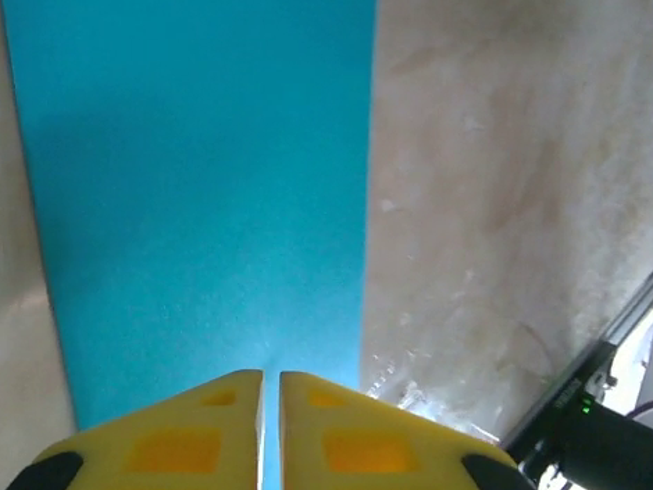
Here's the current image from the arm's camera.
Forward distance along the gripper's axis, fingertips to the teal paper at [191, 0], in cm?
The teal paper at [191, 0] lies ahead of the gripper tips, along the gripper axis, by 4.8 cm.
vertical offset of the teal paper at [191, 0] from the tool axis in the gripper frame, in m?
The gripper's vertical error to the teal paper at [191, 0], expressed in its own frame, is 0.060 m up.
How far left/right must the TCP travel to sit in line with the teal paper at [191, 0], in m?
Measured sideways from the fingers, the position of the teal paper at [191, 0] is 0.017 m left.
